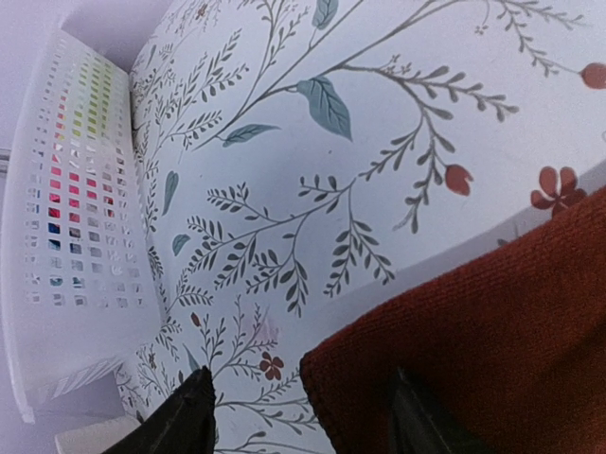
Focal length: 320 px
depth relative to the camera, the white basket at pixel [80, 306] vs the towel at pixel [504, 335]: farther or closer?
Farther.
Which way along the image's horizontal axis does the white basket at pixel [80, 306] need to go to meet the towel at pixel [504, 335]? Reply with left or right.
Right.
